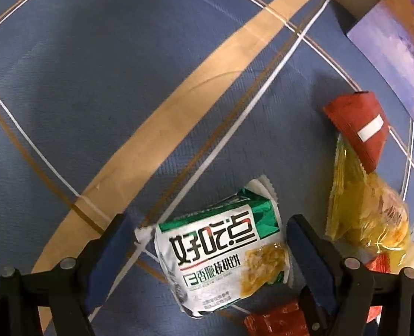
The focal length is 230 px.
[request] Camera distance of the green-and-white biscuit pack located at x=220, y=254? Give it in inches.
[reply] 4.1 in
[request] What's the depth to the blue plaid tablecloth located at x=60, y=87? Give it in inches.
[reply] 4.8 in
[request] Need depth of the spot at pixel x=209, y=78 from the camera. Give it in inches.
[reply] 5.8 in
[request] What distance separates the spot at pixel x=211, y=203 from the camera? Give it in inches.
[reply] 5.3 in
